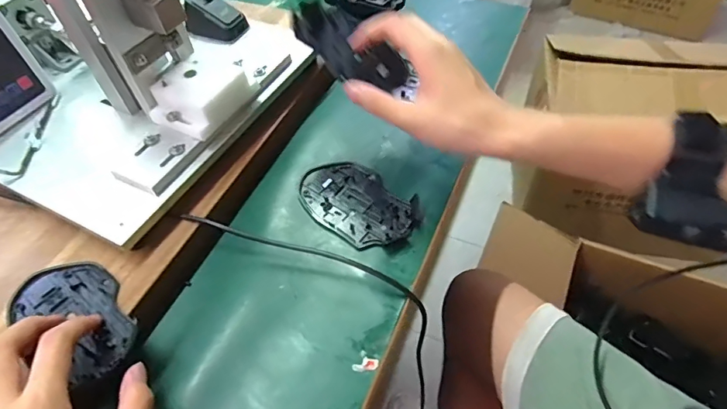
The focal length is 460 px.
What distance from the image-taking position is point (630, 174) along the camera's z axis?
0.34m

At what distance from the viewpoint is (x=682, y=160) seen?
31.9 cm

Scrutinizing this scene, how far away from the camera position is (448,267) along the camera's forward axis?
1.28m

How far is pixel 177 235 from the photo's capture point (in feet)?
1.26

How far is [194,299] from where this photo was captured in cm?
38.2

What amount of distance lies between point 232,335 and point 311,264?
84mm

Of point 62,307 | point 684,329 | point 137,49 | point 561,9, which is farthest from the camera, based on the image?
point 561,9

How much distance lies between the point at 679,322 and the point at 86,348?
109.5 centimetres

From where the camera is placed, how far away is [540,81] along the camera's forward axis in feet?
3.65

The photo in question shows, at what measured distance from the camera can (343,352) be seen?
0.34 m

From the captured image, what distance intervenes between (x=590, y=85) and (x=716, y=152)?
0.74 metres

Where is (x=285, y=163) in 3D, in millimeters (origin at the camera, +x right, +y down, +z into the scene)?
(-79, -42, 466)

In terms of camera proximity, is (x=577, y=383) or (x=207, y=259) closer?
(x=207, y=259)

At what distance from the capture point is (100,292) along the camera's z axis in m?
0.35

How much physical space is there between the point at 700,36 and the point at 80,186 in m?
2.15

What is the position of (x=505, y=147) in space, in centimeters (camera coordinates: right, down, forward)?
(10.8, -4.3, 34.9)

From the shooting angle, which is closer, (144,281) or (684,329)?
(144,281)

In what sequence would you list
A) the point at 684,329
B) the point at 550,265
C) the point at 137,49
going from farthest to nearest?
the point at 684,329 > the point at 550,265 > the point at 137,49

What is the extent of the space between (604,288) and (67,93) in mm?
1028

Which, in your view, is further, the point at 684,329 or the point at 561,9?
the point at 561,9

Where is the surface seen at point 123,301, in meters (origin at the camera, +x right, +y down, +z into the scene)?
(-0.181, 0.073, 0.347)

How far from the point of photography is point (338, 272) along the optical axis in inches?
15.31

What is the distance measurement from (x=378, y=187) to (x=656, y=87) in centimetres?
82.6
